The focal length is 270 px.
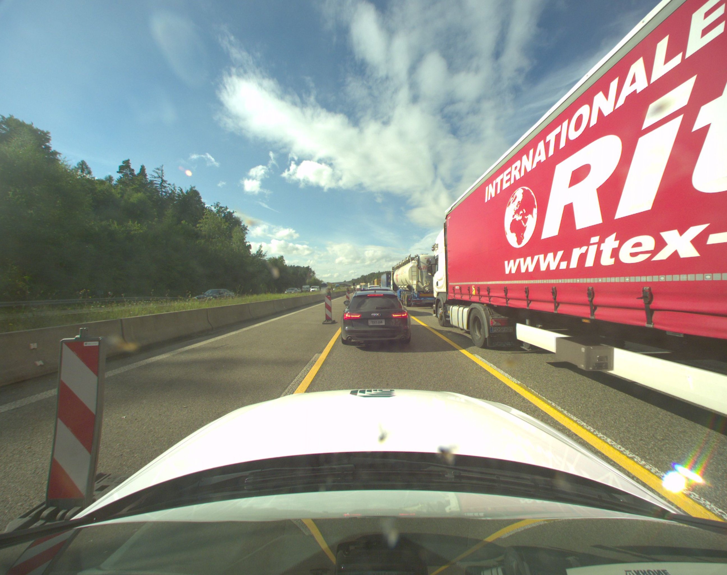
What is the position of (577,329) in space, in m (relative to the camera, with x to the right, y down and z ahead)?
(3.24, 0.66, 4.23)

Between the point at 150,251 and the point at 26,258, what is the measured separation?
1447cm

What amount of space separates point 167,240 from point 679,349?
49.8 meters

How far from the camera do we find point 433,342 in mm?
7440

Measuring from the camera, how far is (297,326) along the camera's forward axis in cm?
1076

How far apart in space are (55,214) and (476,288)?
108ft

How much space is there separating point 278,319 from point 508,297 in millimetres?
11252

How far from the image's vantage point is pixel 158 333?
25.8 feet

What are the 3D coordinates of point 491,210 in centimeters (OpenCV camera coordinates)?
(261, -157, 577)

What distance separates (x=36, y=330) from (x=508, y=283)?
8.84 meters

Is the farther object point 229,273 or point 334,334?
point 229,273

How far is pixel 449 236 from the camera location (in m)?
8.68

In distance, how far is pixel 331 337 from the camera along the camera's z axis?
839 centimetres

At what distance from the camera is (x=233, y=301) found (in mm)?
13258

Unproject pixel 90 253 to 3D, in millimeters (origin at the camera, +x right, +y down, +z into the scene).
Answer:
(-28472, -3242, 27876)

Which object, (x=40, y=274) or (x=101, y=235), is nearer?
(x=40, y=274)

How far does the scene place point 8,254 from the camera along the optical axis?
19825mm

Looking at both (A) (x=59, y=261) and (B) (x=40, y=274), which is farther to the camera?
(B) (x=40, y=274)

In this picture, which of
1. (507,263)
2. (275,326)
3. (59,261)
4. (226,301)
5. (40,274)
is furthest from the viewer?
(40,274)

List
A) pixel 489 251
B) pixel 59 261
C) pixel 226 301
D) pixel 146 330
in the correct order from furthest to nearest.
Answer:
pixel 59 261
pixel 226 301
pixel 146 330
pixel 489 251

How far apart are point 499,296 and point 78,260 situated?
114ft

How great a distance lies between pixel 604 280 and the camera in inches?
119

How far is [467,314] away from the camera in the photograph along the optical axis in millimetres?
7464
